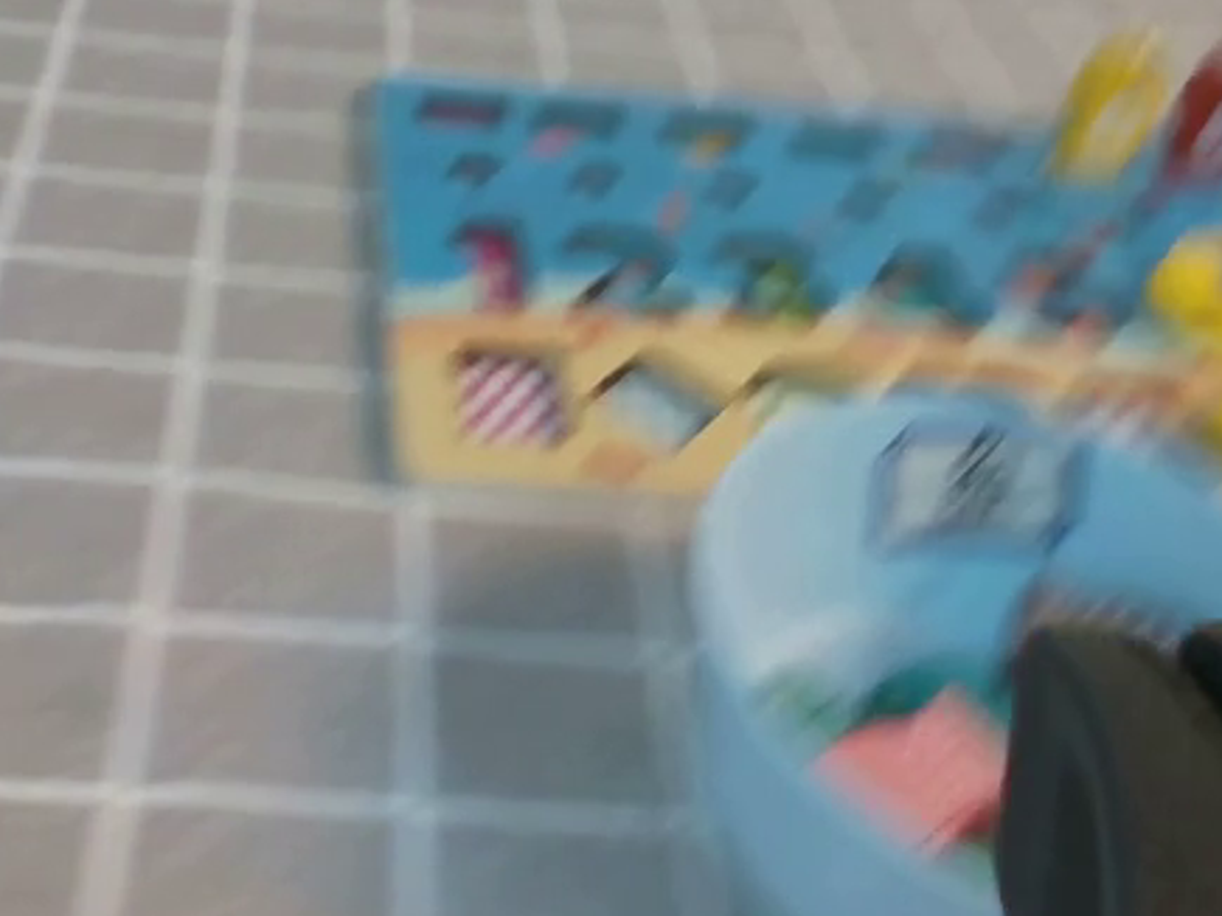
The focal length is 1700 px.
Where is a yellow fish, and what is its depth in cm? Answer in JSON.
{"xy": [1113, 105], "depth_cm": 50.0}
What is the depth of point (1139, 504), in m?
0.32
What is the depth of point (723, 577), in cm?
29.2
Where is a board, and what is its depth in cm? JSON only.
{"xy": [462, 175], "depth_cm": 44.7}
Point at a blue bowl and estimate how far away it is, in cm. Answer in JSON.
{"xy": [796, 906], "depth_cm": 26.0}
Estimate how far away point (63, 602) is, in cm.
30.7
